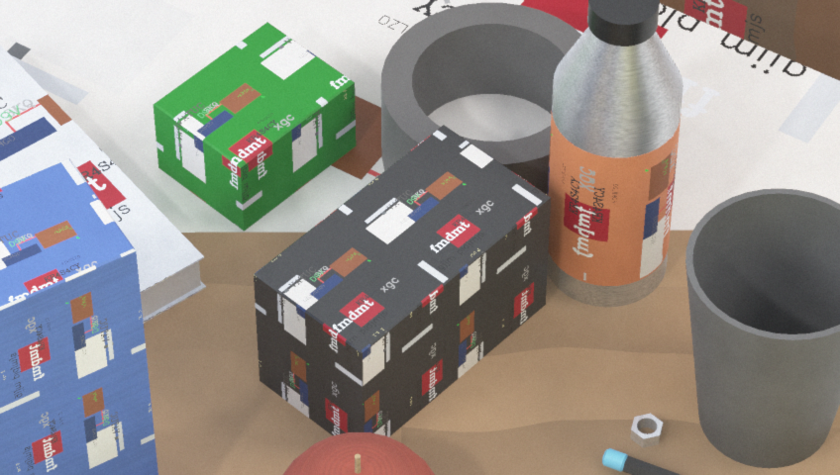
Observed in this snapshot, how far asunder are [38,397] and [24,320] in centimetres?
4.8

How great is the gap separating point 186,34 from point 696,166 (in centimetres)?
26.2

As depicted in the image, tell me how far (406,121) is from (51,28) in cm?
21.4

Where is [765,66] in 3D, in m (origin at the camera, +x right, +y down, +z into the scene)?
(0.169, -0.084, 1.554)

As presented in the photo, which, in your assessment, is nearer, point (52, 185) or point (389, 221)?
point (52, 185)

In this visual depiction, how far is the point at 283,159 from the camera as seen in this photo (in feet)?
4.834

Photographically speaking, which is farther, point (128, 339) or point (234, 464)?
point (234, 464)

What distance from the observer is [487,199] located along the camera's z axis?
54.82 inches

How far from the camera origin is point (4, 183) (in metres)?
1.470

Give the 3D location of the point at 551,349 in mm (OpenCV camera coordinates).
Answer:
(59, 51, 1433)

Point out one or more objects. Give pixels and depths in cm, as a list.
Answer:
- box [255, 125]: 146.5 cm
- bottle [613, 156]: 137.3 cm

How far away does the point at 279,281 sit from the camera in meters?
1.361

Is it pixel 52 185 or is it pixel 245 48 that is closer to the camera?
pixel 52 185

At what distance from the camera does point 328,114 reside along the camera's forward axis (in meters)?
1.482

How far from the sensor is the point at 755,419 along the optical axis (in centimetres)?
135.8

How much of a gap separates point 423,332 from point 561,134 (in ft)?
0.347

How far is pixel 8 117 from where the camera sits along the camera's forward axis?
4.912ft

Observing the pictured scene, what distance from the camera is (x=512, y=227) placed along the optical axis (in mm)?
1382
